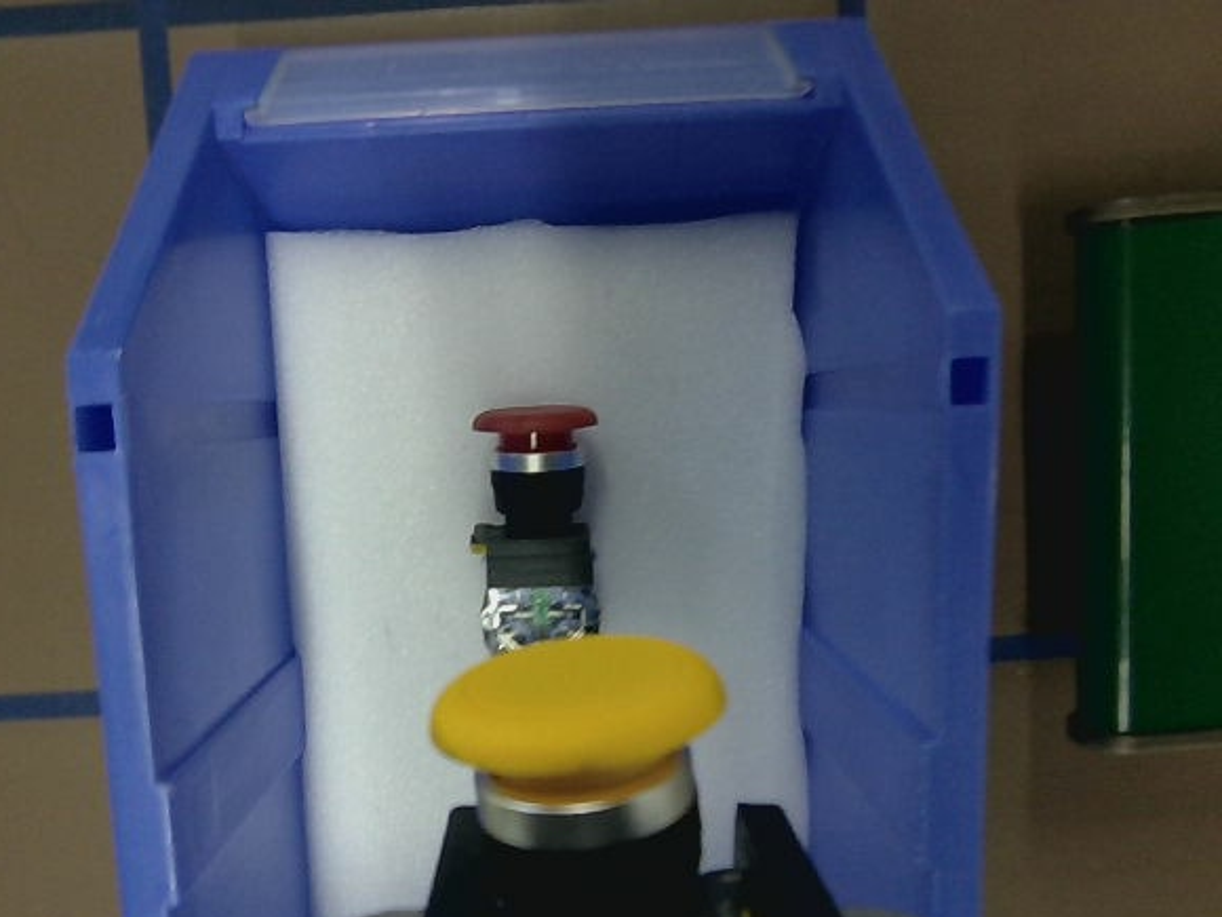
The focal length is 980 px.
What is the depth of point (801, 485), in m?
0.328
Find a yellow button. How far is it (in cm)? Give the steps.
Pixel: (597, 707)
Edge pixels: (433, 724), (723, 698)
Size in pixels = √((723 - 433)² + (724 - 698)²) = 291 px
Actual size ≈ 4.0 cm
Depth = focal length × actual size / size in pixels = 980 × 4.0 / 291 = 13.5 cm
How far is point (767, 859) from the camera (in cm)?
13.0
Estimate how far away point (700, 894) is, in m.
0.128
